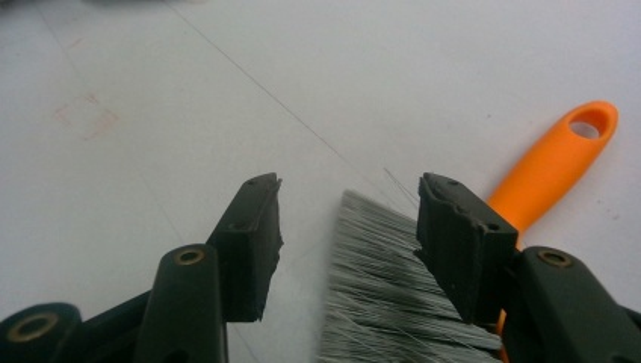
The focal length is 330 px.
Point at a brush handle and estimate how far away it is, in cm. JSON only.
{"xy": [551, 168], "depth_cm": 15.7}
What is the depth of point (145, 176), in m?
0.18
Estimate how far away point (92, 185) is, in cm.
18.3
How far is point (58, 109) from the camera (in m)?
0.22
